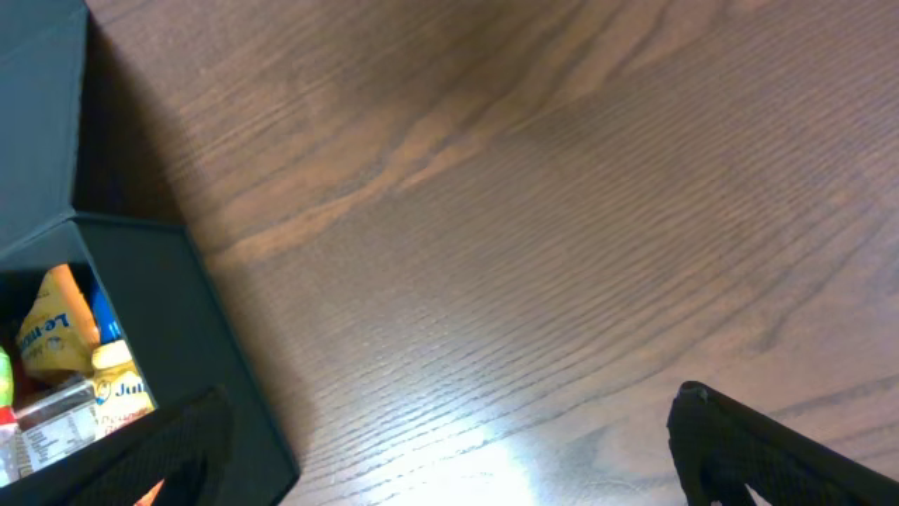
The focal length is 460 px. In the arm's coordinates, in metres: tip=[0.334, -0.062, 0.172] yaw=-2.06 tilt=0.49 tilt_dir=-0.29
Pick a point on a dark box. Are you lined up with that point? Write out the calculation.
Dark box: pixel (138, 255)
Going straight down, the gripper lands at: (478, 324)
Offset right in the picture ≈ -0.185 m
Offset up in the picture ≈ 0.039 m
Picture right, in the arm's axes = (cos(yaw), sin(yaw)) = (cos(-2.06), sin(-2.06)) = (-0.470, -0.883)
Picture up, in the arm's axes = (-sin(yaw), cos(yaw)) = (0.883, -0.470)
Move = offset right × picture right + offset up × picture up = -0.185 × (-0.470, -0.883) + 0.039 × (0.883, -0.470) = (0.121, 0.145) m
Goal = tip + move = (0.334, -0.062) + (0.121, 0.145) = (0.455, 0.083) m
Distance to move = √(0.121² + 0.145²) = 0.189 m
Lined up (within 0.02 m)? 0.189 ≥ 0.02, so no
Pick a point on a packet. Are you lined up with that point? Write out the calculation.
Packet: pixel (58, 339)
Going straight down, the gripper lands at: (478, 324)
Offset right in the picture ≈ -0.234 m
Offset up in the picture ≈ -0.009 m
Picture right, in the arm's axes = (cos(yaw), sin(yaw)) = (cos(-2.06), sin(-2.06)) = (-0.470, -0.883)
Picture up, in the arm's axes = (-sin(yaw), cos(yaw)) = (0.883, -0.470)
Move = offset right × picture right + offset up × picture up = -0.234 × (-0.470, -0.883) + (-0.009) × (0.883, -0.470) = (0.102, 0.211) m
Goal = tip + move = (0.334, -0.062) + (0.102, 0.211) = (0.436, 0.149) m
Distance to move = √(0.102² + 0.211²) = 0.234 m
Lined up (within 0.02 m)? 0.234 ≥ 0.02, so no
